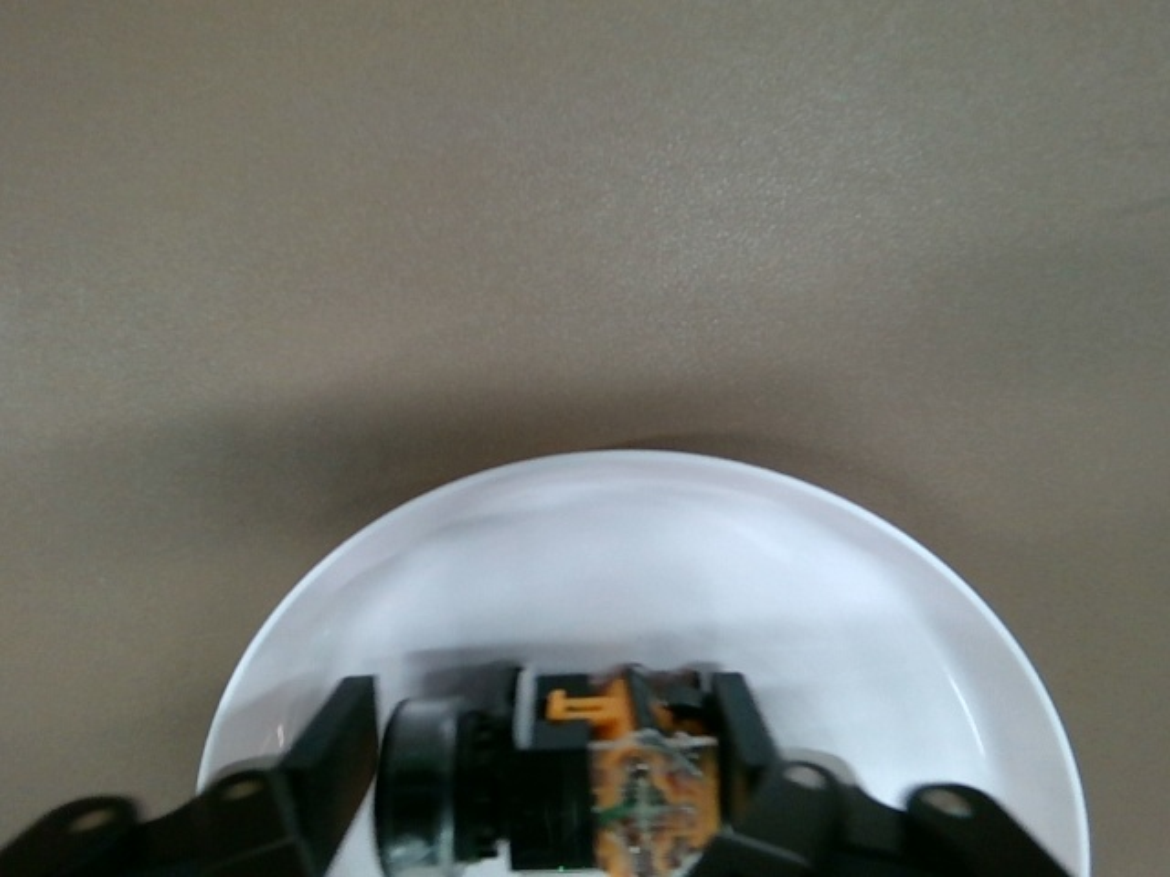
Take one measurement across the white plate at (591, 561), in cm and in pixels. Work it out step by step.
Real size ~ 15.1 cm
Edges: (283, 603), (1038, 681)
Size in pixels = sqrt((1038 - 283)**2 + (681 - 603)**2) = 759 px
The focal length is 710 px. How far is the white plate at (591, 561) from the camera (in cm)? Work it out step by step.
Depth = focal length * real size / size in pixels = 710 * 15.1 / 759 = 14.1 cm
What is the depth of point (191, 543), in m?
0.159
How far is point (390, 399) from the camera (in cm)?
15.2
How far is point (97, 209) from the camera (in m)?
0.148
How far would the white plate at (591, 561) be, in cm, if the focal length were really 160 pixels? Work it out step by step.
Depth = focal length * real size / size in pixels = 160 * 15.1 / 759 = 3.2 cm
